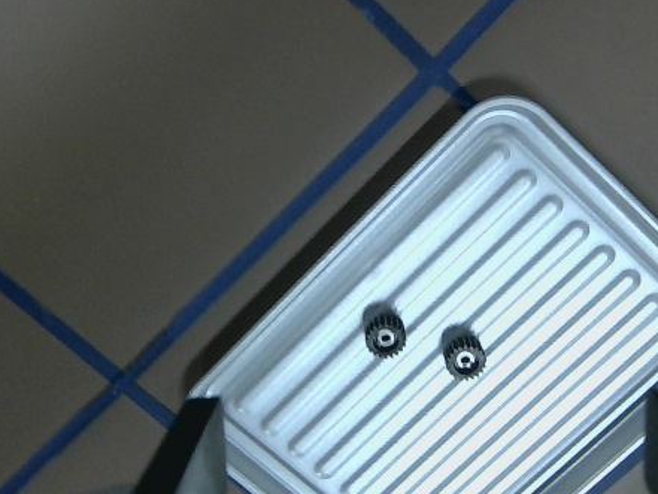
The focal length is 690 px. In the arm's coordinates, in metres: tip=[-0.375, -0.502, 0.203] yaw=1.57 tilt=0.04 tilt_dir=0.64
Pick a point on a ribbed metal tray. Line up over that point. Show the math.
Ribbed metal tray: at (506, 238)
Going straight down, the gripper lands at: (393, 216)
Offset right in the picture ≈ 0.059 m
Offset up in the picture ≈ -0.014 m
Picture right, in the arm's axes = (cos(yaw), sin(yaw)) = (cos(1.57), sin(1.57)) = (0.001, 1.000)
Picture up, in the arm's axes = (-sin(yaw), cos(yaw)) = (-1.000, 0.001)
Move = offset right · picture right + offset up · picture up = 0.059 · (0.001, 1.000) + (-0.014) · (-1.000, 0.001) = (0.014, 0.059) m
Goal = tip + move = (-0.375, -0.502) + (0.014, 0.059) = (-0.361, -0.443) m
Length of the move = √(0.014² + 0.059²) = 0.061 m
Lined up already (within 0.02 m)? 0.061 ≥ 0.02, so no
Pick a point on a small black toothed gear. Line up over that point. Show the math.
Small black toothed gear: at (384, 330)
Going straight down, the gripper lands at: (393, 216)
Offset right in the picture ≈ -0.006 m
Offset up in the picture ≈ -0.060 m
Picture right, in the arm's axes = (cos(yaw), sin(yaw)) = (cos(1.57), sin(1.57)) = (0.001, 1.000)
Picture up, in the arm's axes = (-sin(yaw), cos(yaw)) = (-1.000, 0.001)
Move = offset right · picture right + offset up · picture up = -0.006 · (0.001, 1.000) + (-0.060) · (-1.000, 0.001) = (0.060, -0.006) m
Goal = tip + move = (-0.375, -0.502) + (0.060, -0.006) = (-0.315, -0.508) m
Length of the move = √(0.060² + (-0.006)²) = 0.060 m
Lined up already (within 0.02 m)? 0.060 ≥ 0.02, so no
